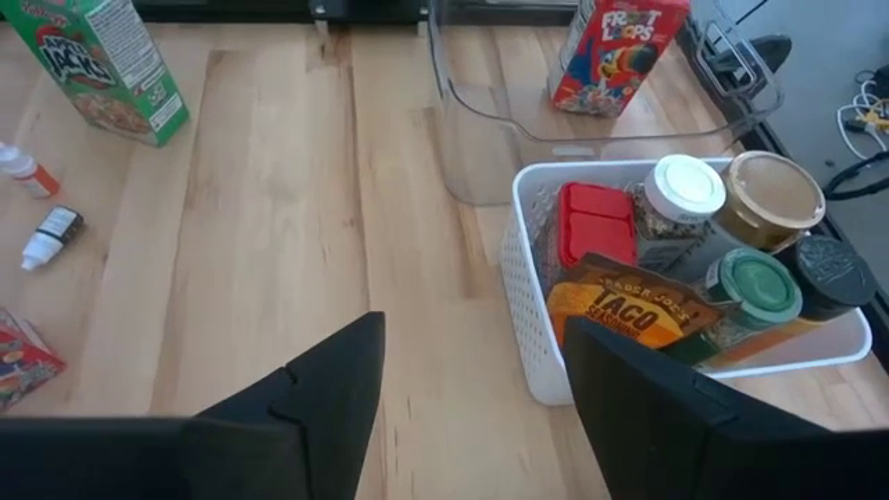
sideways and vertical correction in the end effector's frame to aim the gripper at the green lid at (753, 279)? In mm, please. To line the gripper up with the green lid at (753, 279) in its own frame, it should move 156 mm to the right and 41 mm down.
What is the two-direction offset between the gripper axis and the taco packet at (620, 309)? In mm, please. Move the gripper 91 mm to the right and 63 mm down.
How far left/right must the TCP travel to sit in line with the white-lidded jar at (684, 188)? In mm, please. Maybe 133 mm to the right.
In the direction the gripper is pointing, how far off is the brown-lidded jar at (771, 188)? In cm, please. Around 17.0 cm to go.
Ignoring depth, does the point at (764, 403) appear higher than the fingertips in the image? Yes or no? No.
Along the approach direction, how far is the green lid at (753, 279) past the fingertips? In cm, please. Roughly 12.2 cm.
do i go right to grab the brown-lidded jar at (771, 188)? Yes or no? Yes
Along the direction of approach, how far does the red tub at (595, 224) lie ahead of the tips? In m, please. The red tub at (595, 224): 0.170 m.
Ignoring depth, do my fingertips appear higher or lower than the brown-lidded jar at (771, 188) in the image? The fingertips are lower in the image.
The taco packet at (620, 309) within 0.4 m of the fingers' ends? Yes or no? Yes
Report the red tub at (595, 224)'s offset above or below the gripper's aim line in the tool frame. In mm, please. The gripper's vertical error to the red tub at (595, 224), expressed in its own frame, is 25 mm down.
